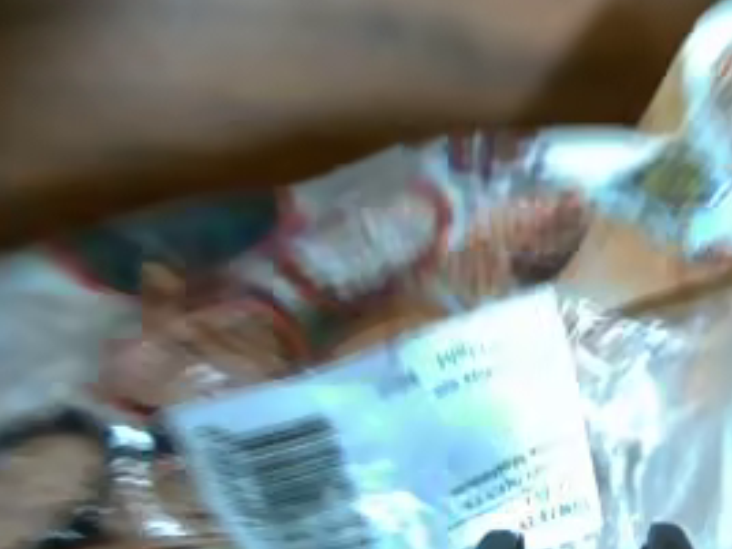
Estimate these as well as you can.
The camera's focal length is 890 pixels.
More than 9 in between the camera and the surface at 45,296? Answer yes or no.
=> no
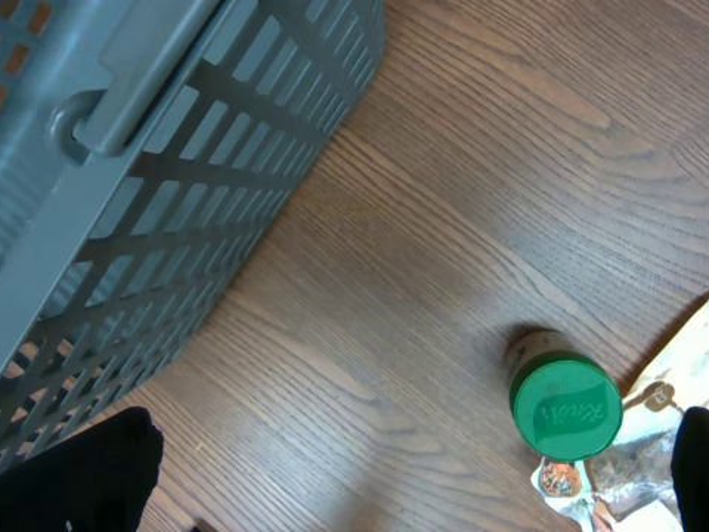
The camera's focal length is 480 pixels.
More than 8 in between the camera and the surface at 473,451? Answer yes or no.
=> yes
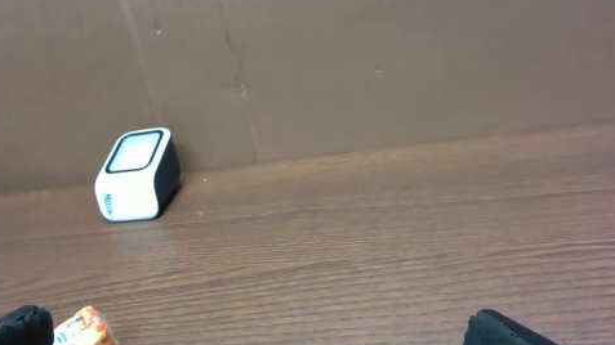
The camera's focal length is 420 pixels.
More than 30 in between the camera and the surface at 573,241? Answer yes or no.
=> no
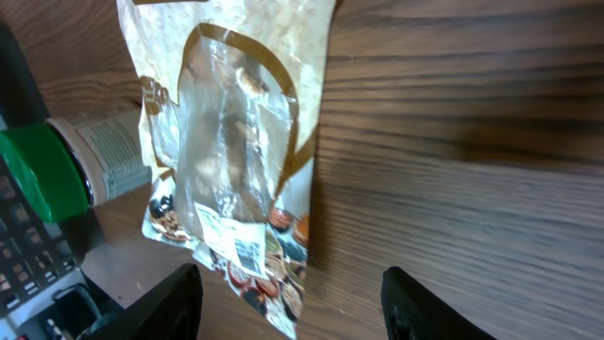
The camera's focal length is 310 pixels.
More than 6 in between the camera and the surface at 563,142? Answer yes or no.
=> no
